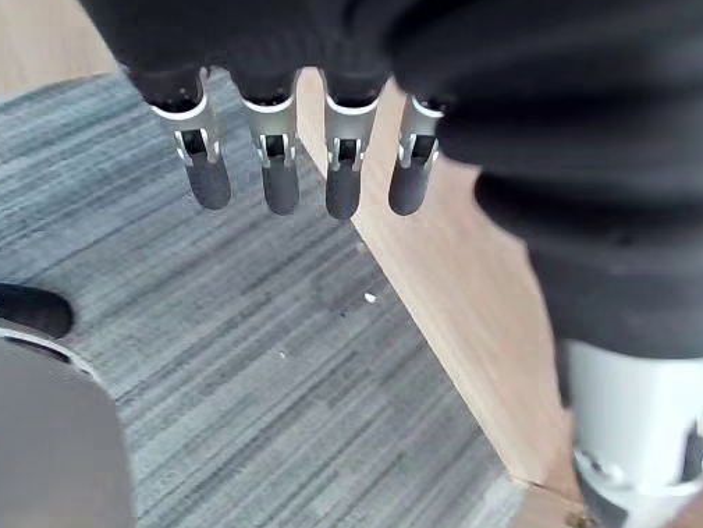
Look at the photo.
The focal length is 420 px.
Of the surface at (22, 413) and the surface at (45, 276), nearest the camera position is the surface at (22, 413).
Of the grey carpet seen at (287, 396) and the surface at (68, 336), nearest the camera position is the surface at (68, 336).
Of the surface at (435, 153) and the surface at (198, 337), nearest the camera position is the surface at (435, 153).
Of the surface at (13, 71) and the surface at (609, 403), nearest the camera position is the surface at (609, 403).
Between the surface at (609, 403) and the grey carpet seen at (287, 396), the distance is 23.3 inches.
